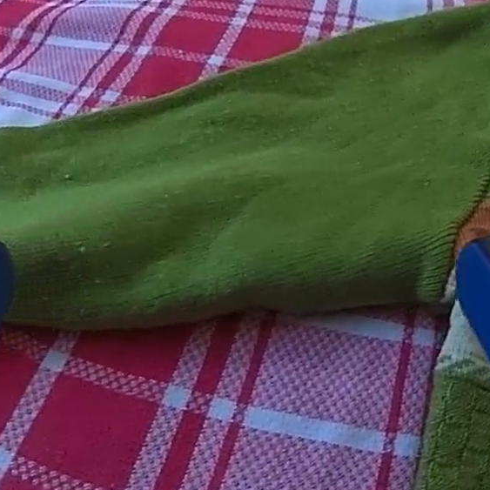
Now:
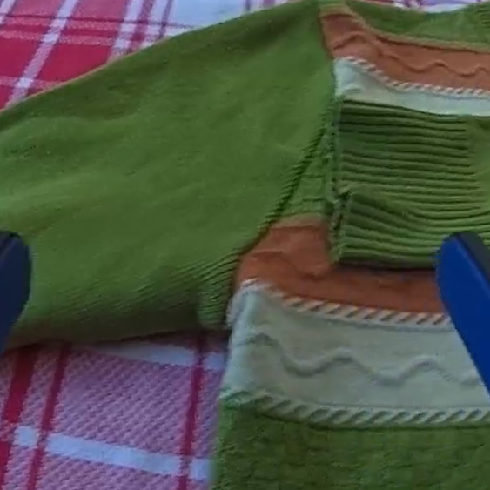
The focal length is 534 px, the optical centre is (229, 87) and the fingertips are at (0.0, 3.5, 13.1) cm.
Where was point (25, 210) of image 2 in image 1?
[228, 178]
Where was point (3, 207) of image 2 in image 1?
[201, 175]
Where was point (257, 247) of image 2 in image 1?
[470, 223]
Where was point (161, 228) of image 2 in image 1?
[372, 202]
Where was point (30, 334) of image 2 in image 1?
[237, 302]
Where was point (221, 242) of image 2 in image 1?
[436, 216]
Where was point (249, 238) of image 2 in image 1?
[461, 215]
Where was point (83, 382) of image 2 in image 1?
[287, 354]
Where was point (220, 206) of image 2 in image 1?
[427, 185]
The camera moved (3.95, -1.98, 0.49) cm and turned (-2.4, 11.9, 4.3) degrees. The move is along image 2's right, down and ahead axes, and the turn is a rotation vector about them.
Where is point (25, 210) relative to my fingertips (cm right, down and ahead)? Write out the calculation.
Match in image 1: (228, 178)
Lens distortion: too large to triangulate
Depth ~ 18.2 cm
Right of the camera ~ -7.5 cm
Down from the camera ~ 4.5 cm
Offset = (right, down, depth) - fingertips = (-7.5, 4.5, 18.2) - (0.0, 3.5, 13.1) = (-7.5, 1.0, 5.1) cm
Is that point where the fingertips would close? no
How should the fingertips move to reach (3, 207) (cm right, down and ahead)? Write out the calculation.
Match in image 1: (201, 175)
Lens distortion: too large to triangulate
Depth ~ 18.3 cm
Right of the camera ~ -8.5 cm
Down from the camera ~ 4.5 cm
Offset = (right, down, depth) - fingertips = (-8.5, 4.5, 18.3) - (0.0, 3.5, 13.1) = (-8.5, 1.0, 5.2) cm
Is that point where the fingertips would close? no
